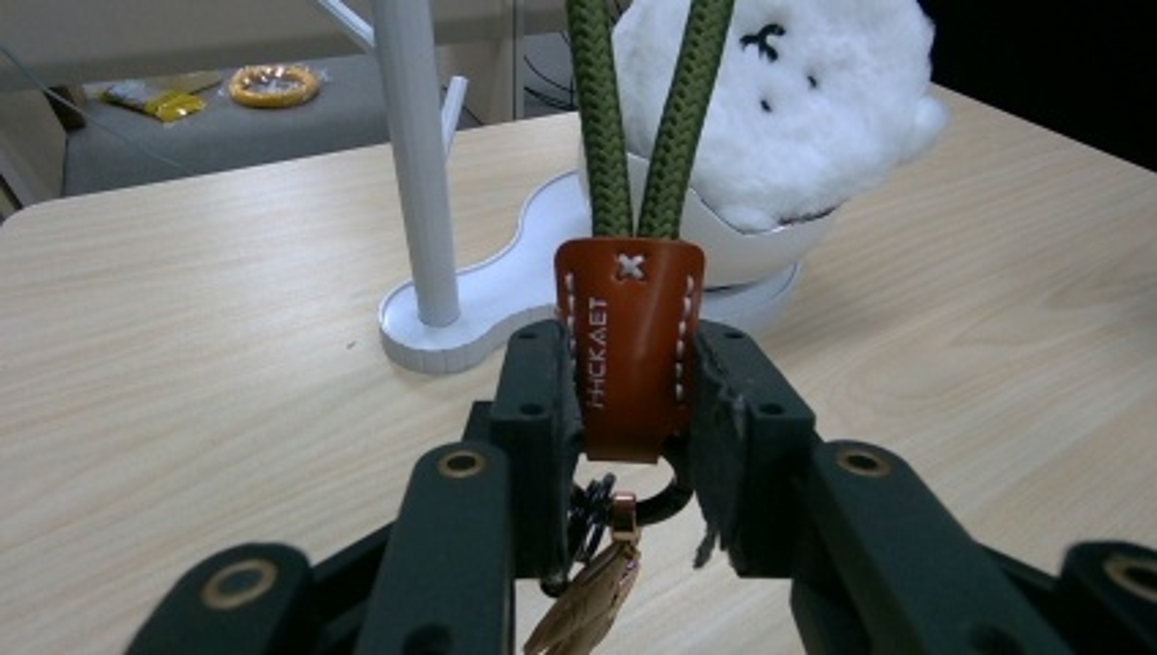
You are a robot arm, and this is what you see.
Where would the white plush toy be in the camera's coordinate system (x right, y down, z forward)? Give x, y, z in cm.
(11.1, -9.6, 26.6)
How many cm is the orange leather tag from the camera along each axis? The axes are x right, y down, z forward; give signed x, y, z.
(0.8, -0.8, 9.6)
